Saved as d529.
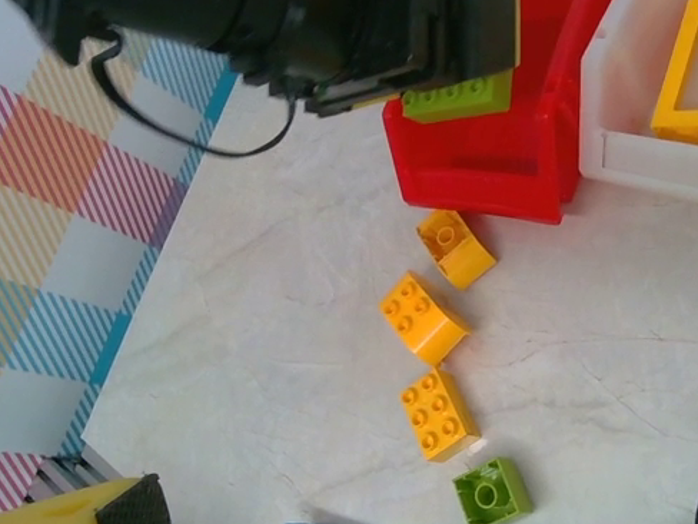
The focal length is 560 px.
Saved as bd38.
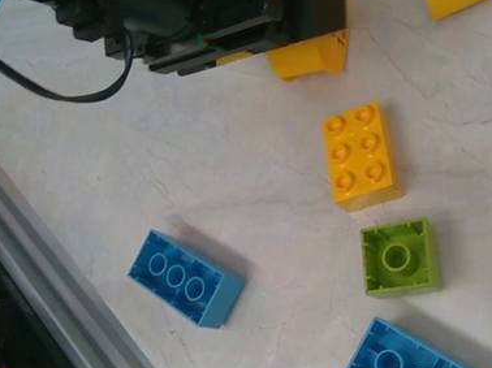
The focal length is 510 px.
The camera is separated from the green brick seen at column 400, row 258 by 24.1 centimetres.
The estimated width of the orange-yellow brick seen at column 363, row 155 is 3.3 centimetres.
